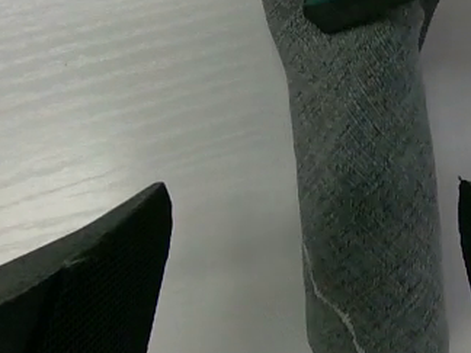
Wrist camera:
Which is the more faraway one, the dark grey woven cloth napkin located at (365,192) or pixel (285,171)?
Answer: pixel (285,171)
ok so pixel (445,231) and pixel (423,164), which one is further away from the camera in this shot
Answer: pixel (445,231)
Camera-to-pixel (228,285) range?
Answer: 20.2 cm
